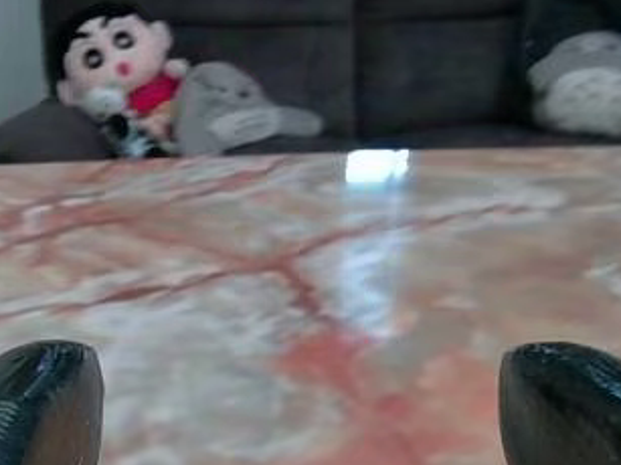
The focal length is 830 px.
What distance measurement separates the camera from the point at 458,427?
341 millimetres

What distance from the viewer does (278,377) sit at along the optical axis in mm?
380

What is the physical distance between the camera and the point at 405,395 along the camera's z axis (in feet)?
1.201

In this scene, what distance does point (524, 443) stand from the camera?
99 mm

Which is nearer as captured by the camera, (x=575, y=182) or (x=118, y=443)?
(x=118, y=443)

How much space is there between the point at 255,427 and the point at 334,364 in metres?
0.064

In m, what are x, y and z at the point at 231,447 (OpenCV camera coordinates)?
(-0.032, 0.086, 0.325)

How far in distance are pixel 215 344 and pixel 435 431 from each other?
12.6 centimetres

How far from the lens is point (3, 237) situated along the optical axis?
57.8 centimetres

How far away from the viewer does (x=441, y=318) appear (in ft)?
1.444

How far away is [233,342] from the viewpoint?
0.414 m

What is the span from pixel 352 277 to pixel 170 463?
20.6 centimetres

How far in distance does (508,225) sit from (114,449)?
1.152 ft

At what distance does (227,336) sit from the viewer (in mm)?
422

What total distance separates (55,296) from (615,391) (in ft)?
1.408

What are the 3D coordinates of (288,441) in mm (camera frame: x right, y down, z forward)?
(-9, 85, 330)

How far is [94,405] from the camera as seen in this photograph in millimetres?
100

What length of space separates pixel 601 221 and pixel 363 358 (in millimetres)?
267

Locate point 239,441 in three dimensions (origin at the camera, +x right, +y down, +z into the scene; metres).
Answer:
(-0.029, 0.085, 0.329)
